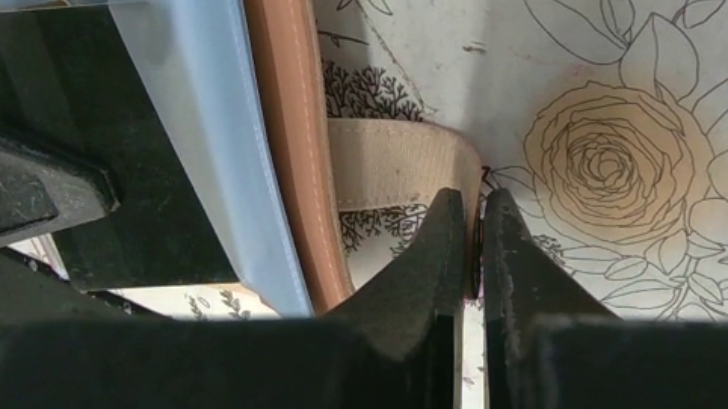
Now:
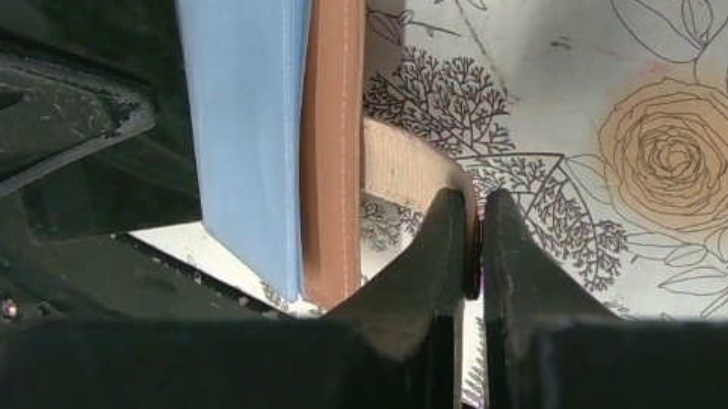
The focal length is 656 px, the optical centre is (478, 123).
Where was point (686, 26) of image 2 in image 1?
[607, 24]
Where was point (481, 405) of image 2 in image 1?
on the gripper
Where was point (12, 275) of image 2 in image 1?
out of view
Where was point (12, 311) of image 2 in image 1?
out of view
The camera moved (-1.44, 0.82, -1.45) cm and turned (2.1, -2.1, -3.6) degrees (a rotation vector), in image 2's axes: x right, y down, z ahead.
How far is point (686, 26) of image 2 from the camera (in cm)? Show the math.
Match in image 1: (607, 24)
Lens distortion: small
Corrected for the turn = (607, 24) rotated by (-2.1, 2.1, 3.6) degrees = (637, 57)
Disparity in x = 637 - 686 = -49 px
Pixels from centre = 637 - 478 = 159 px
Depth = (focal length * move right - pixels from centre * move ahead) / disparity = (656 * (-1.44) - 159 * (-1.45)) / (-49) = (-944.64 - (-230.55)) / (-49) = -714.09 / (-49) = 14.6 cm
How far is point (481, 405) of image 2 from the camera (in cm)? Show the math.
Match in image 1: it moves with the camera, so can't triangulate
Depth by eye ≈ 4.8 cm
